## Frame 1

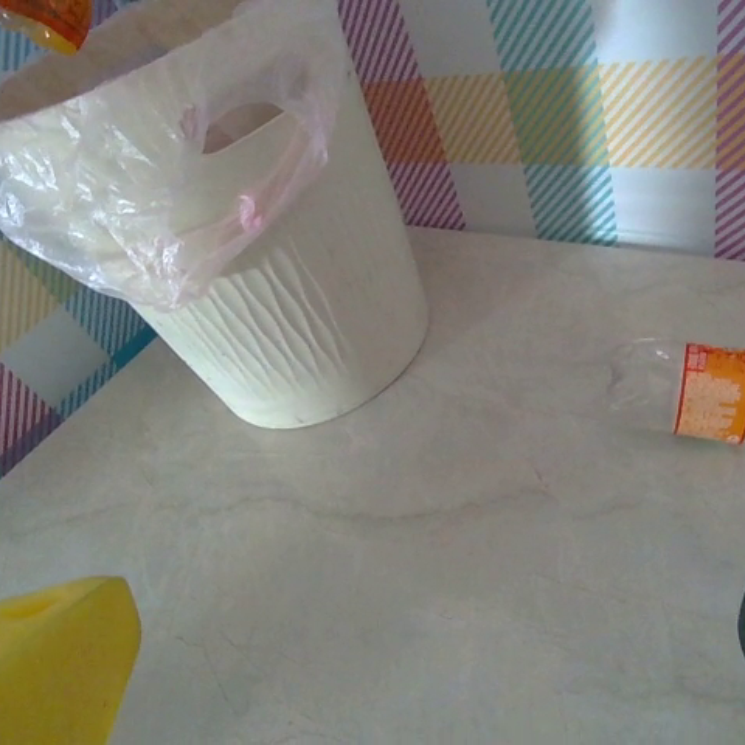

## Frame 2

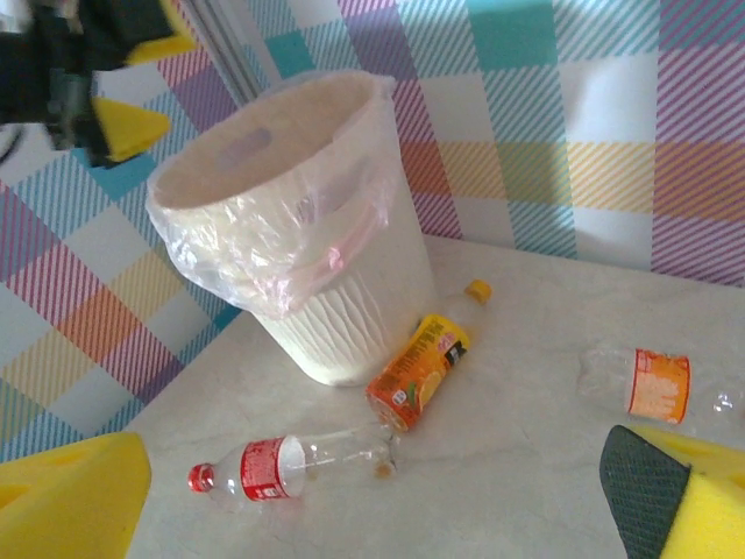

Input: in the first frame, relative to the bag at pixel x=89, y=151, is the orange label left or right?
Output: right
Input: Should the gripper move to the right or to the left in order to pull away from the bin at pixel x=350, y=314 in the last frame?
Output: right
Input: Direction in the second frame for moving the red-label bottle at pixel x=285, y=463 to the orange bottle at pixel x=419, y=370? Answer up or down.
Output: up
